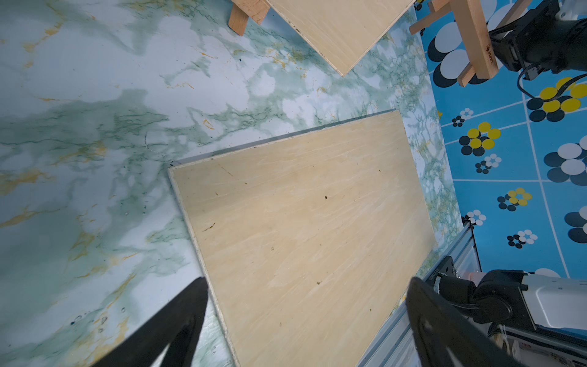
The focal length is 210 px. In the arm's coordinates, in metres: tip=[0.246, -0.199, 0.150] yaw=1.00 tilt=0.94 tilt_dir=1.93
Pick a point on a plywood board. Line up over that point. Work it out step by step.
Plywood board: at (306, 213)
Going straight down, the gripper lands at: (217, 256)
Offset right in the picture: about 0.108 m
Offset up in the picture: about 0.042 m
Picture right, in the arm's axes = (cos(yaw), sin(yaw)) = (cos(1.00), sin(1.00)) = (0.540, 0.841)
Picture up, in the arm's axes = (-sin(yaw), cos(yaw)) = (-0.841, 0.540)
Move = offset right * picture right + offset up * picture up = 0.108 * (0.540, 0.841) + 0.042 * (-0.841, 0.540) = (0.023, 0.114) m
Goal = tip + move = (0.246, -0.199) + (0.023, 0.114) = (0.269, -0.085) m
Distance to move = sqrt(0.023^2 + 0.114^2) = 0.116 m
Lined up to begin with (within 0.02 m)? 0.116 >= 0.02, so no
